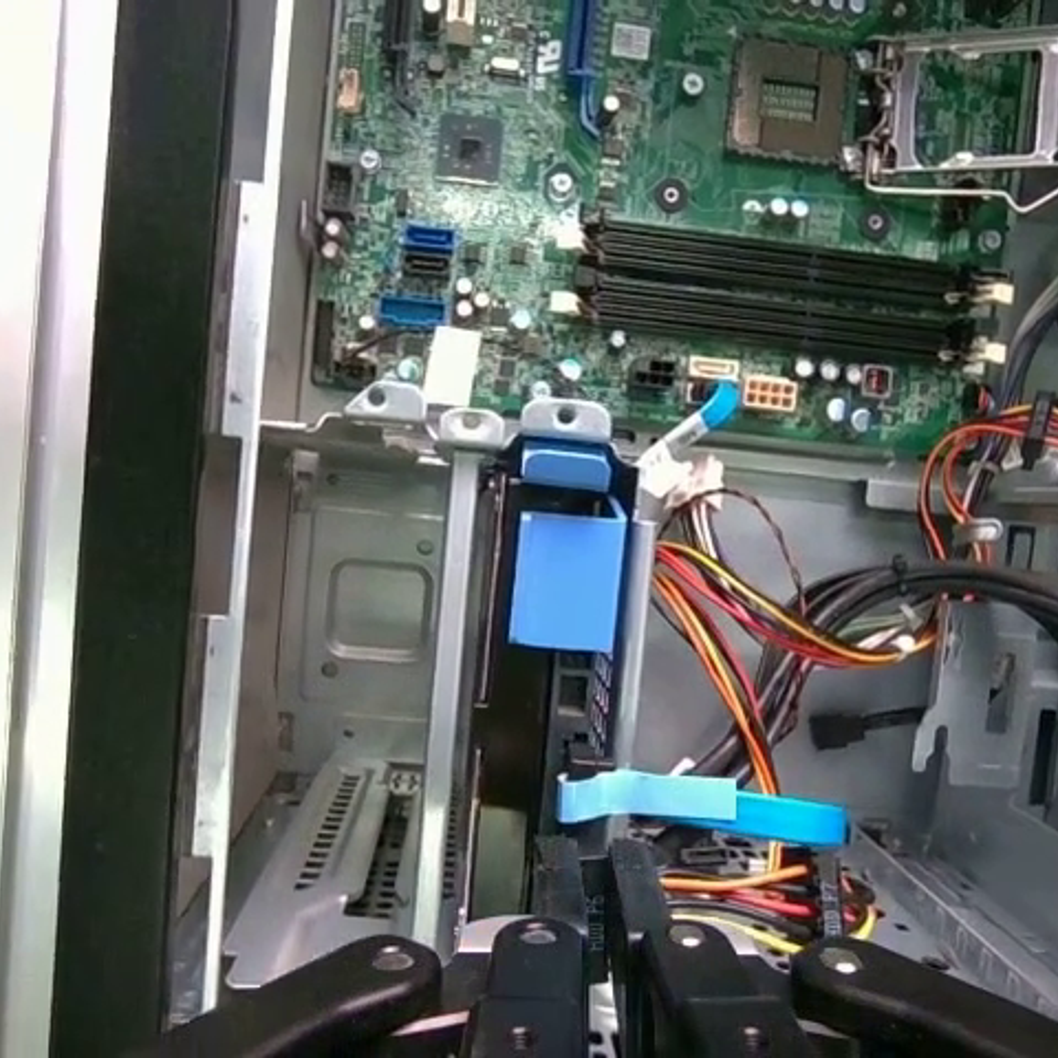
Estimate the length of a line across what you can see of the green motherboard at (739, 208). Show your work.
Real span ≈ 24.2 cm
Edge pixels: (327, 174), (1006, 231)
Apparent span = √((1006 − 327)² + (231 − 174)²) = 681 px
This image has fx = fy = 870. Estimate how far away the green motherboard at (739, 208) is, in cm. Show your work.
Depth = focal length × real span / apparent span = 870 × 24.2 / 681 = 30.9 cm
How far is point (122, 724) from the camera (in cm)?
14.8
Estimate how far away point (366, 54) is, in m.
0.294
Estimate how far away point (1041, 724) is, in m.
0.333
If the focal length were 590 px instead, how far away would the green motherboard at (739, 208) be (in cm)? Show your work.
Depth = focal length × real span / apparent span = 590 × 24.2 / 681 = 21.0 cm
